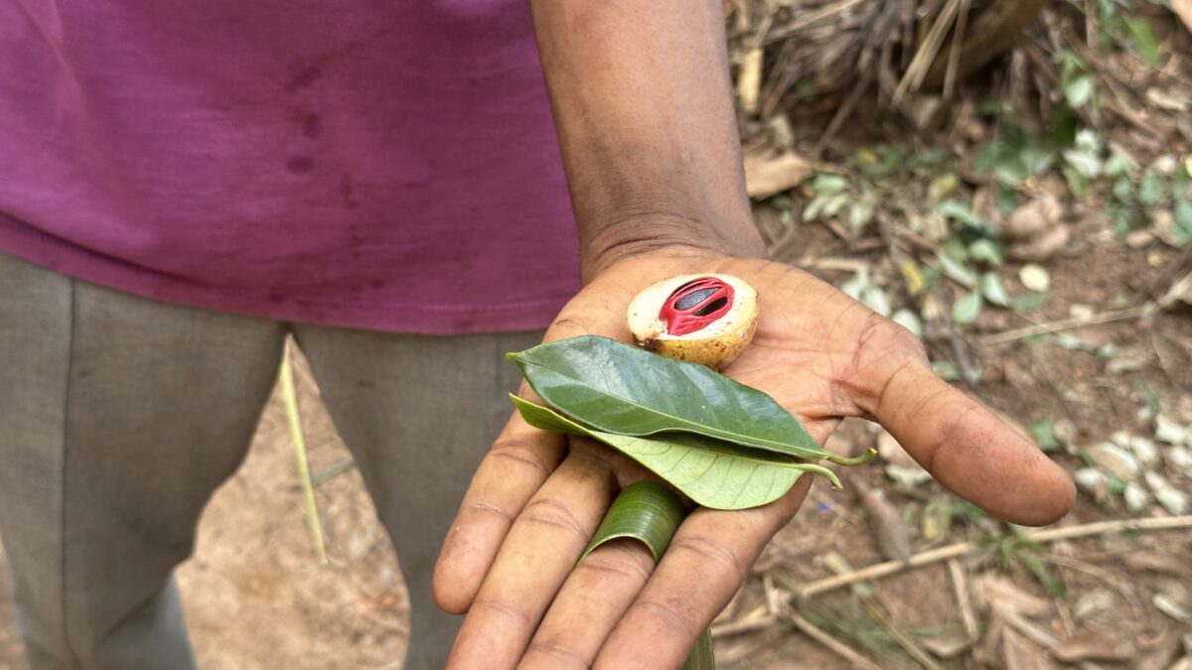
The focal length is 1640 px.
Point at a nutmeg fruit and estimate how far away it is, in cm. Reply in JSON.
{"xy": [695, 319], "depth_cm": 63.0}
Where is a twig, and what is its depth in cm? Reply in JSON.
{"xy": [302, 455], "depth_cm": 119.2}
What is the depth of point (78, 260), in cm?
68.9
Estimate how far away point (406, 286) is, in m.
0.70
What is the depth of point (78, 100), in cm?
66.0
